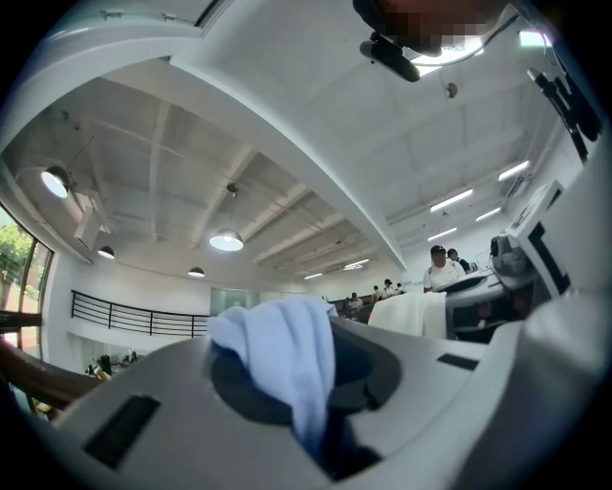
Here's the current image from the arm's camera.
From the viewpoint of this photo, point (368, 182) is 3.2 m away.
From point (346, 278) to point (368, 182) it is 4.9 m.
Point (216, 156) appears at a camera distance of 2.2 m.
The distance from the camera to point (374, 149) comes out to 2.4 m.
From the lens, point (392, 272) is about 6.0 m away.
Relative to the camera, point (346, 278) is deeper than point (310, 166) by 5.8 m.
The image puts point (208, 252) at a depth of 5.2 m.
